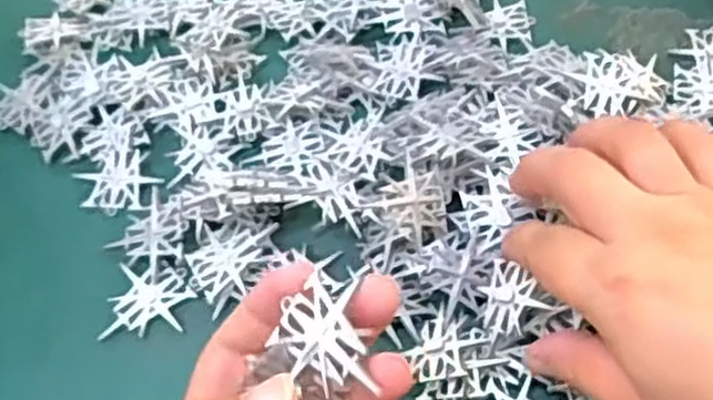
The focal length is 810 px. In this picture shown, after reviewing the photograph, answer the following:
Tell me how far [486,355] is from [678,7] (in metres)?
0.203

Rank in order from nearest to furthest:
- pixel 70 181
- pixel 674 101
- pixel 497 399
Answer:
pixel 497 399 < pixel 674 101 < pixel 70 181

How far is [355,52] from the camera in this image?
39.2cm

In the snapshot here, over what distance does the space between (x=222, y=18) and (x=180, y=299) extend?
0.147 meters

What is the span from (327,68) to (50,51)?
0.146m

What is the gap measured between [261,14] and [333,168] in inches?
4.27

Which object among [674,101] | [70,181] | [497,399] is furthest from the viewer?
[70,181]

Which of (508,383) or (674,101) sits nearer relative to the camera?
(508,383)

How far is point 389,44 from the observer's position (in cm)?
39.3

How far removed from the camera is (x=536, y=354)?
288mm

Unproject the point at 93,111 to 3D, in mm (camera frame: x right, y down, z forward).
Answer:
(-122, -42, 407)

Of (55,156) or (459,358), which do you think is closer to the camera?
(459,358)

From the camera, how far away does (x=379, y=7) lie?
0.398 metres

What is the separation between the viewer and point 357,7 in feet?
1.318

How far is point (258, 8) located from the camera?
421mm

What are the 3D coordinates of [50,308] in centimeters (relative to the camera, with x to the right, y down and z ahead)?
(-13.0, 4.7, 37.4)

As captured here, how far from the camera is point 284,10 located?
419 mm

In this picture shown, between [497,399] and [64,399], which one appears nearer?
[497,399]

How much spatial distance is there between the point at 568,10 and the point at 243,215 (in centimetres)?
18.8

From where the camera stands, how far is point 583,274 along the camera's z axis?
0.247 meters

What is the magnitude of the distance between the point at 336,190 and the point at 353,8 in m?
0.104

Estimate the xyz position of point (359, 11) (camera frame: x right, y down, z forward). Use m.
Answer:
(0.003, -0.093, 0.402)

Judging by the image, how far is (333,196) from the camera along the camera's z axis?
35.0 centimetres
